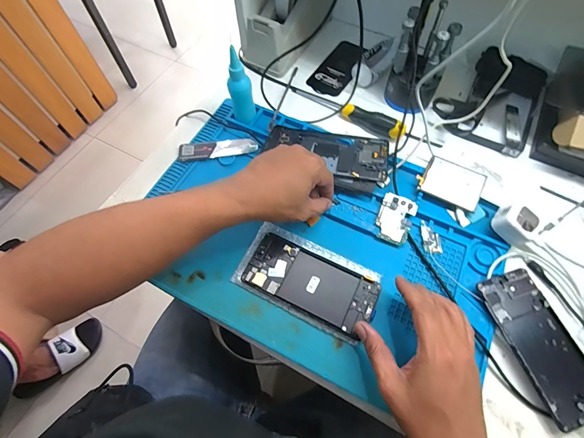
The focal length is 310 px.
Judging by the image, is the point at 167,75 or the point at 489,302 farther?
the point at 167,75

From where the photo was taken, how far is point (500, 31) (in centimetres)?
51.6

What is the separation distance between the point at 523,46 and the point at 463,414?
57.3 cm

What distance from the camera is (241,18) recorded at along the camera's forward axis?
1.691 ft

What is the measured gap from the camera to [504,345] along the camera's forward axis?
358 mm

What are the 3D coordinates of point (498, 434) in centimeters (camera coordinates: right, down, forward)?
(21.5, 22.4, 32.3)

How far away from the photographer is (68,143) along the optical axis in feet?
4.88

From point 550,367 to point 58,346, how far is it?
1.25 m

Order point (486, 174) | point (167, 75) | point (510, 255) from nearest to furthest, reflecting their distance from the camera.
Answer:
point (510, 255) → point (486, 174) → point (167, 75)

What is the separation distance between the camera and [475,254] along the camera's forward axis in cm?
40.7

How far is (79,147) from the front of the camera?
4.723ft

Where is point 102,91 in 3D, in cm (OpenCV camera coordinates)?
(-89.2, -60.2, 146.4)

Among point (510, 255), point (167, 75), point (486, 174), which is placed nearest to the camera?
point (510, 255)

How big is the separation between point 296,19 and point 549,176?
0.47 metres

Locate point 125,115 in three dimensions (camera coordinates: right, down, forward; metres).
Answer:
(-0.862, -0.536, 1.603)

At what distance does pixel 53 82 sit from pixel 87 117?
0.658ft

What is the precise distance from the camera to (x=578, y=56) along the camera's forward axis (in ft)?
1.57

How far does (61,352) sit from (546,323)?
48.99 inches

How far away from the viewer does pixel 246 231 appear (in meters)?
0.42

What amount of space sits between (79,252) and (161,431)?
7.84 inches

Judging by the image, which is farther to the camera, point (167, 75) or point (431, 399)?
point (167, 75)

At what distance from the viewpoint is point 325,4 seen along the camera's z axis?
564mm

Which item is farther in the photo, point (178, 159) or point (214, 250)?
point (178, 159)
